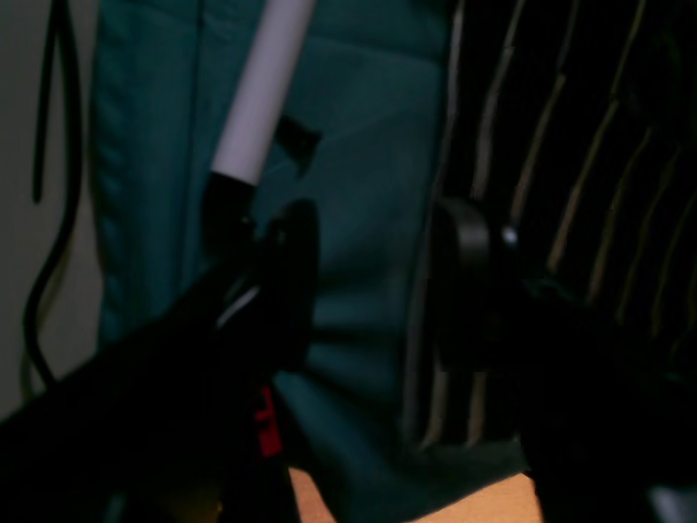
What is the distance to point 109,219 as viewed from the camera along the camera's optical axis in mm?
149

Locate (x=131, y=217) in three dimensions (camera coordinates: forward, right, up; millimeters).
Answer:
(148, -76, 15)

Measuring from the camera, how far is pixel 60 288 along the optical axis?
0.151 meters

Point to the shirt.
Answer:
(642, 181)

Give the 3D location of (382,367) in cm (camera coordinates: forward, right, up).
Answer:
(17.0, 1.5, -4.6)

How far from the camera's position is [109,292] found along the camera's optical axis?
6.02 inches

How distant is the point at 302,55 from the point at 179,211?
0.078m

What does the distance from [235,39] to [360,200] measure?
7.6cm

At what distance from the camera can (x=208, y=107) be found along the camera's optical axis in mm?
152

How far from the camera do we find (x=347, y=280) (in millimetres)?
170

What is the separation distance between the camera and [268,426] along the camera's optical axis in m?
0.161

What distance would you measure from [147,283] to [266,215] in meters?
0.050

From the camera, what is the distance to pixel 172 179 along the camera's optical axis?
0.149m

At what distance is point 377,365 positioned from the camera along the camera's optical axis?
0.558ft

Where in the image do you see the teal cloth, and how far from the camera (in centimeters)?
(353,109), 16.7 centimeters
